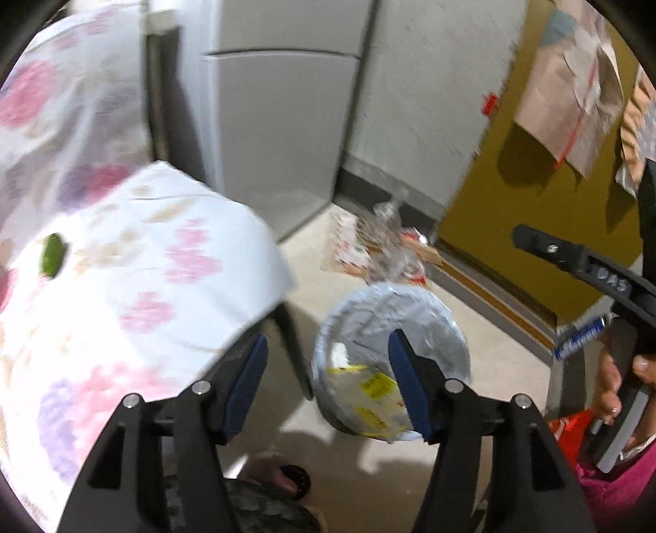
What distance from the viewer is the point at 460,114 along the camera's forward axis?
0.587m

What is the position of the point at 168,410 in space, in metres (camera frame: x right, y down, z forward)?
(-0.053, 0.044, 0.063)

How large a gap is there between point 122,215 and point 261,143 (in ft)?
1.268

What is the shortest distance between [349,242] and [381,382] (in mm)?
539

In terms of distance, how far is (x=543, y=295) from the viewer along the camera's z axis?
0.710 meters

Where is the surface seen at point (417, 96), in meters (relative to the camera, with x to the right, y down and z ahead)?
(0.293, -0.583, 0.629)

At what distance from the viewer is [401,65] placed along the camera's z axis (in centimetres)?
57.7

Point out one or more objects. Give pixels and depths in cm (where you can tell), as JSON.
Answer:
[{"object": "trash bin", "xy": [446, 315], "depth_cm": 43.7}, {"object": "yellow-and-clear wrapper", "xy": [371, 389]}]

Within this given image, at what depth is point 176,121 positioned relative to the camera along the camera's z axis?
42.9cm

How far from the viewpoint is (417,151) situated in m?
0.764

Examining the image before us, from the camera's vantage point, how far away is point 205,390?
0.231ft

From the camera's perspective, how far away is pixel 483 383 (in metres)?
0.640

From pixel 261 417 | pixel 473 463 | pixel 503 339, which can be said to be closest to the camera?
pixel 473 463

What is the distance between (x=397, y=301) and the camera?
1.551 feet

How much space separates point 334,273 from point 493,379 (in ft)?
2.133

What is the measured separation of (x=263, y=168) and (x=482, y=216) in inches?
27.22

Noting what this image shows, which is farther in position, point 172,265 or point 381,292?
point 381,292

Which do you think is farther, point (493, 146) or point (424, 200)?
point (424, 200)
